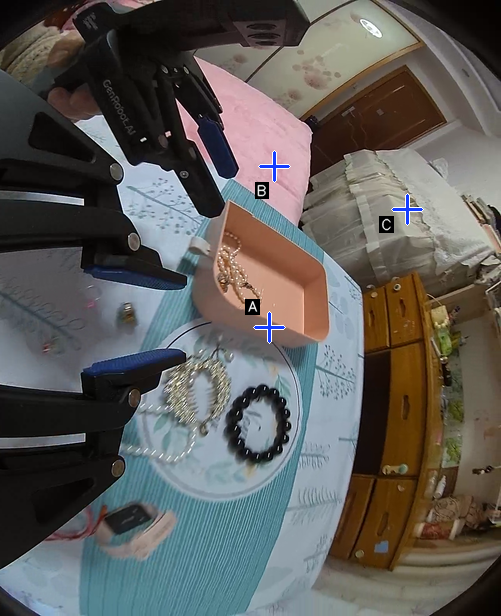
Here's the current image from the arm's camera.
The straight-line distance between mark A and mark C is 51.8 in.
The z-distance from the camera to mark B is 28.1 in.
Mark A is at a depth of 9.7 in.
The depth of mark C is 37.6 in.
